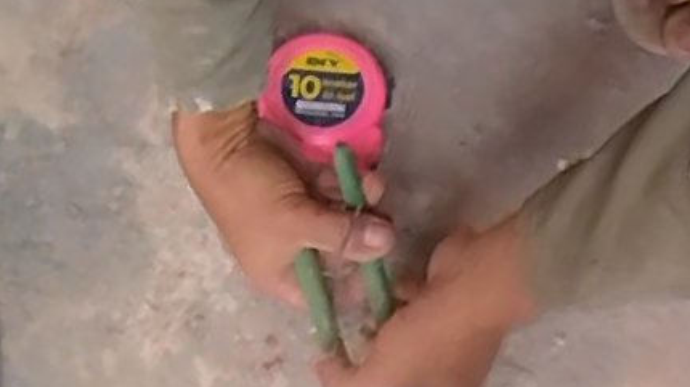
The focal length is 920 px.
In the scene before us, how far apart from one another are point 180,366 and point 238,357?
0.119 feet

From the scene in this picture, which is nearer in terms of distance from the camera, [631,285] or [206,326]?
[631,285]

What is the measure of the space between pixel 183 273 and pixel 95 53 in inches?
6.95

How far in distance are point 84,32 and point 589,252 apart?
1.382 feet

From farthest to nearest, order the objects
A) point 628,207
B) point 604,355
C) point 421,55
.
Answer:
point 421,55 → point 604,355 → point 628,207

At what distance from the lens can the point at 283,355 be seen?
584 mm

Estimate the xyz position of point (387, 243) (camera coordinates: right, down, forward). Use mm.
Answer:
(23, 27, 497)

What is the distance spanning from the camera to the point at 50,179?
618mm

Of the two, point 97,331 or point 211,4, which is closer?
point 211,4

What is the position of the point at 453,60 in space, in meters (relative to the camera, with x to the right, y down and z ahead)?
(0.077, -0.094, 0.653)

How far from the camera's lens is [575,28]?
0.67 meters

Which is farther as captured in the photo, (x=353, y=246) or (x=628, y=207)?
(x=353, y=246)

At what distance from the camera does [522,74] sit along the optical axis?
65.4 centimetres

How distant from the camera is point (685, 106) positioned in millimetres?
367

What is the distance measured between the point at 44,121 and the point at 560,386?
384 mm

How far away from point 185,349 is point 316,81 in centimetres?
19.2

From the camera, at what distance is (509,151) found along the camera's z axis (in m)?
0.64

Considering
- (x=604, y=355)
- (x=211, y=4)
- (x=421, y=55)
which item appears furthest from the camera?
(x=421, y=55)

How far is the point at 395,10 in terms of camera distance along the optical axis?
676 mm

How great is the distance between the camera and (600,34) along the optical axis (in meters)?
0.66

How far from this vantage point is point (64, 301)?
0.59 meters

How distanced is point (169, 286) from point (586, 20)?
350mm

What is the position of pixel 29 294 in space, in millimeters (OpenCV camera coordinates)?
(-202, 65, 592)
